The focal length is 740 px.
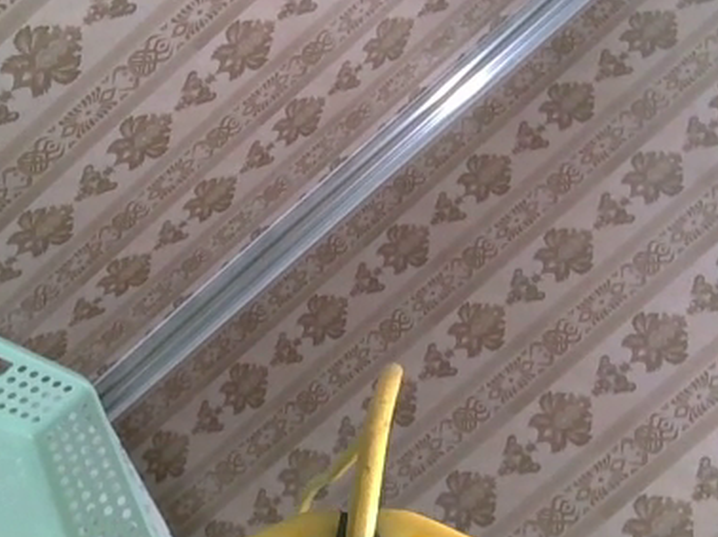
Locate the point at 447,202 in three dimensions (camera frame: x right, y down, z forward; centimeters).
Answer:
(11.1, -8.3, 93.7)

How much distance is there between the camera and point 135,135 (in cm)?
71.7

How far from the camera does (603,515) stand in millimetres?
766

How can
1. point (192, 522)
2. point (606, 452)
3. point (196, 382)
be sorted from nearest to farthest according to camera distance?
point (606, 452) → point (192, 522) → point (196, 382)

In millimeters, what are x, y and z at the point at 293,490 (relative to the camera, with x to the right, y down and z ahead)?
(-78, 265, 875)

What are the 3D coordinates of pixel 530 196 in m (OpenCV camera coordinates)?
(0.208, -0.087, 0.905)

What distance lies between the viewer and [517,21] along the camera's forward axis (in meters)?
0.952

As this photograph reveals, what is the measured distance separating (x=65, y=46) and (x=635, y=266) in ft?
2.059

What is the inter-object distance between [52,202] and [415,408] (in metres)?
0.455

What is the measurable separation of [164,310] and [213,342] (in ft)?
0.256

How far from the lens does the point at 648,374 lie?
31.42 inches

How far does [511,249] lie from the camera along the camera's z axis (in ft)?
2.922

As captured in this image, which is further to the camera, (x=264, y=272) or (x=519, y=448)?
(x=264, y=272)

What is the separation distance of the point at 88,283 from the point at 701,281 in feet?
2.226

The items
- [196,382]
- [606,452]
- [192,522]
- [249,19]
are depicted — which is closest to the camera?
[249,19]

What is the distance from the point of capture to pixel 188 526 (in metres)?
0.902

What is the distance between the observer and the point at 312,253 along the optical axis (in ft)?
3.193

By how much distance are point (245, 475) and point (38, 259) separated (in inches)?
14.06

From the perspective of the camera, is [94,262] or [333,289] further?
[333,289]

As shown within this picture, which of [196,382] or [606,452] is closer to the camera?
[606,452]

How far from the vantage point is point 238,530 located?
88.0cm

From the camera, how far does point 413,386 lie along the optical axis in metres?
0.873

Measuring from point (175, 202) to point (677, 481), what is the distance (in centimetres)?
60.6
